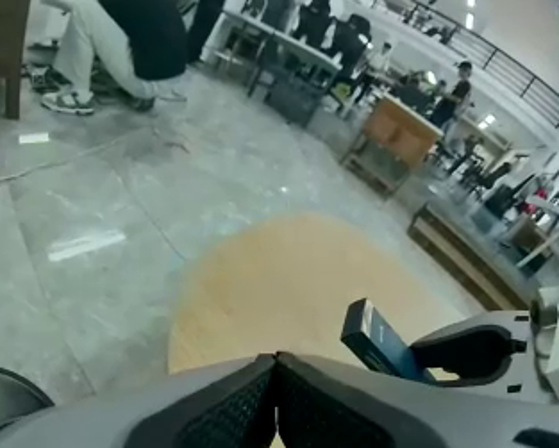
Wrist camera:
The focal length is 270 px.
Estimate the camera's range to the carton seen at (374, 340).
0.157m
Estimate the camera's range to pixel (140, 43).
0.989m
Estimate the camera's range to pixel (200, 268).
0.263m
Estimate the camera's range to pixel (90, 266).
0.631m
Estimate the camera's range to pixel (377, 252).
0.471m
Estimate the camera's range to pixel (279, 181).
1.569m
